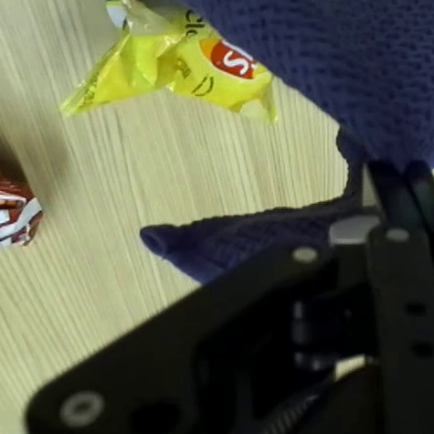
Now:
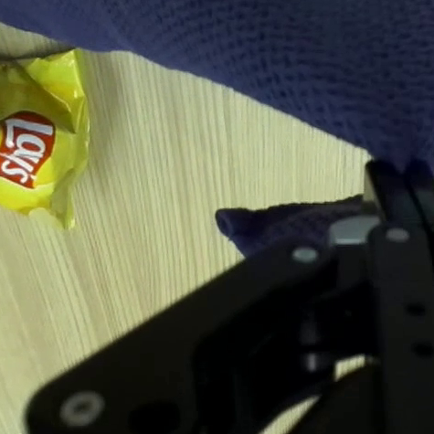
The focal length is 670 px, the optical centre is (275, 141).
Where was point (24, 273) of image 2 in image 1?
[206, 182]
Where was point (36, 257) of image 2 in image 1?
[219, 164]
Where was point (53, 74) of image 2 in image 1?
out of view
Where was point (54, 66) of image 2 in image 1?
out of view
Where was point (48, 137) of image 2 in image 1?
hidden
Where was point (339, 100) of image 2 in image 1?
moved
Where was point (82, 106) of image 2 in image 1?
out of view
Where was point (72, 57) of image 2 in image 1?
out of view
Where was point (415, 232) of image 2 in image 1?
on the gripper
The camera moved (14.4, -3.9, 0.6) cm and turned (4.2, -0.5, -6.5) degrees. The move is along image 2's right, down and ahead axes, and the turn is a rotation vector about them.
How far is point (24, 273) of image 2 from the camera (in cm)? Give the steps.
In image 1: (206, 182)
Lens distortion: small
With the camera's turn undone = (206, 182) rotated by (-4.2, 0.5, 6.5) degrees = (204, 224)
Disparity in x = 204 - 24 = 180 px
Pixels from centre = 204 - 275 = -71 px
Depth = (focal length × move right - pixels from centre × move ahead) / disparity = (670 × 14.4 - (-71) × 0.6) / 180 = (9648 - (-42.6)) / 180 = 9690.6 / 180 = 53.8 cm
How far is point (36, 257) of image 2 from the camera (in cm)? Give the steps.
In image 1: (219, 164)
Lens distortion: small
With the camera's turn undone = (219, 164) rotated by (-4.2, 0.5, 6.5) degrees = (220, 207)
Disparity in x = 220 - 36 = 184 px
Pixels from centre = 220 - 275 = -55 px
Depth = (focal length × move right - pixels from centre × move ahead) / disparity = (670 × 14.4 - (-55) × 0.6) / 184 = (9648 - (-33)) / 184 = 9681 / 184 = 52.6 cm
